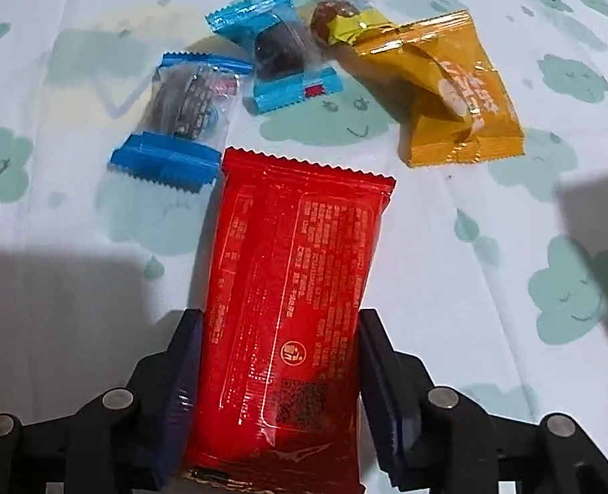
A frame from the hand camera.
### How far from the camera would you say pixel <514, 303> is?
The camera is 5.7 inches from pixel <514, 303>.

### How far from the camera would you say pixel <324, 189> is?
The camera is 5.2 inches from pixel <324, 189>.

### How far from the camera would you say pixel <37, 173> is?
The camera is 5.6 inches from pixel <37, 173>.

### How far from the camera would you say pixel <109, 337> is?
The camera is 4.8 inches from pixel <109, 337>.

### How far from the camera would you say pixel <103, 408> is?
The camera is 2.8 inches from pixel <103, 408>.

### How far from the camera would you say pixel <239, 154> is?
The camera is 5.5 inches from pixel <239, 154>.

